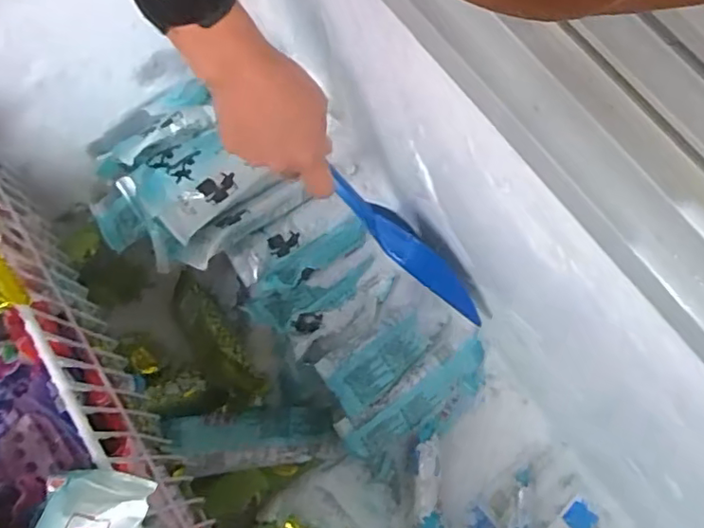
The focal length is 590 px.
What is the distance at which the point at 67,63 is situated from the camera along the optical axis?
1.809 ft

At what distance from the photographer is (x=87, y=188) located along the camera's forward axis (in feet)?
2.21

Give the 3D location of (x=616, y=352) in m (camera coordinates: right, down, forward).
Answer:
(0.166, 0.055, 0.356)

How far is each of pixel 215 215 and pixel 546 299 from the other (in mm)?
311

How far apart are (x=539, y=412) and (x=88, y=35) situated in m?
0.58

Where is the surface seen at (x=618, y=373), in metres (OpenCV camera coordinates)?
(0.177, 0.073, 0.377)

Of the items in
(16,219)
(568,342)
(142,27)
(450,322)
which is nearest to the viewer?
(568,342)

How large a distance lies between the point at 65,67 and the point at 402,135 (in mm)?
315

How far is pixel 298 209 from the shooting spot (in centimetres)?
61.7

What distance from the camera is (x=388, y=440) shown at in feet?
2.01

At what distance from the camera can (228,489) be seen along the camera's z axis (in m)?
0.60

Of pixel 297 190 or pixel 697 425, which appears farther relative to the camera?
pixel 297 190

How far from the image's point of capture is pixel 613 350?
14.13 inches

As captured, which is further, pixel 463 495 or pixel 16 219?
pixel 463 495

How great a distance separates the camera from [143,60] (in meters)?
0.59

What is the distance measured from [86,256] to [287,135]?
313 mm

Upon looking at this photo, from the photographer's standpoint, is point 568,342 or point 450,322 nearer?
point 568,342

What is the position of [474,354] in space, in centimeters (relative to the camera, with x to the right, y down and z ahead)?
(13.6, 10.0, 64.6)

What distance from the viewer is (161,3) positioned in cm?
37.0

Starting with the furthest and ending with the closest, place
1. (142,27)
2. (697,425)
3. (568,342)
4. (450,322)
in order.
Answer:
(450,322) → (142,27) → (568,342) → (697,425)

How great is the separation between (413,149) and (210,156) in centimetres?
20.8

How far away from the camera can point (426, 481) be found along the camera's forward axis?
23.04 inches

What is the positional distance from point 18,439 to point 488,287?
1.209ft
